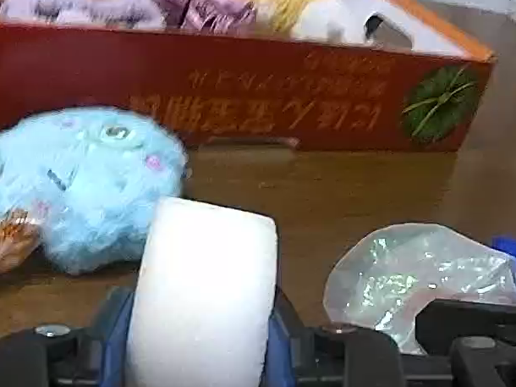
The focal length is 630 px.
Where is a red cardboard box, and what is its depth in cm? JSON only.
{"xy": [409, 91], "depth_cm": 36.7}
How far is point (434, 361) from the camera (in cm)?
9.9
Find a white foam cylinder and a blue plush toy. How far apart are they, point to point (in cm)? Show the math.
White foam cylinder: at (207, 271), depth ~ 13.5 cm
Blue plush toy: at (90, 172), depth ~ 25.3 cm
Gap in the image plane ~ 4.8 cm
Depth gap = 25.3 - 13.5 = 11.8 cm
Distance = sqrt(gap in the image plane**2 + depth gap**2) = sqrt(4.8**2 + 11.8**2) = 12.7 cm
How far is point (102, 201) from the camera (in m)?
0.244
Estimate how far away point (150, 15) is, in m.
0.398
